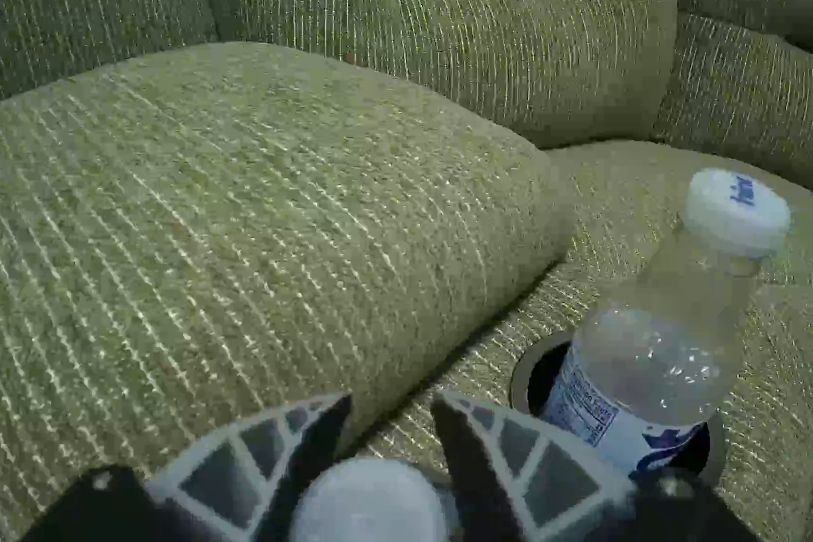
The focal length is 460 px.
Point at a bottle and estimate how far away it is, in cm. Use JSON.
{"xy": [652, 361], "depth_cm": 16.7}
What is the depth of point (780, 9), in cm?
54.8
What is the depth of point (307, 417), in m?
0.11
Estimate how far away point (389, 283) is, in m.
0.18
